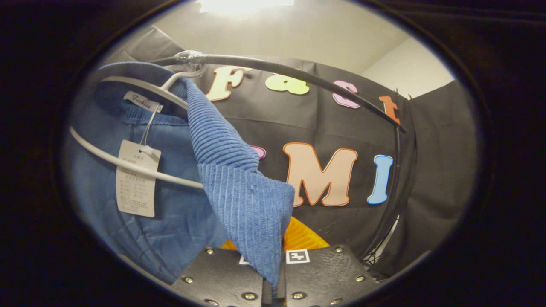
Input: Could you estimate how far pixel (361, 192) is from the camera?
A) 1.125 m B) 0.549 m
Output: B
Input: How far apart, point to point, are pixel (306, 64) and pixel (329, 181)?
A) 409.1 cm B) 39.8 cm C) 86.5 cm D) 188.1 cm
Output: C
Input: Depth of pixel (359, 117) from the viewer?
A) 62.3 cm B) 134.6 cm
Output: A
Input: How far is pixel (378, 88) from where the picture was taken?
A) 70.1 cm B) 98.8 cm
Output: A
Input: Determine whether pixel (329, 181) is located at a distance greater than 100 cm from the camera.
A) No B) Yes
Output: A
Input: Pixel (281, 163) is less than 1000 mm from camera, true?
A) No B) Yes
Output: B
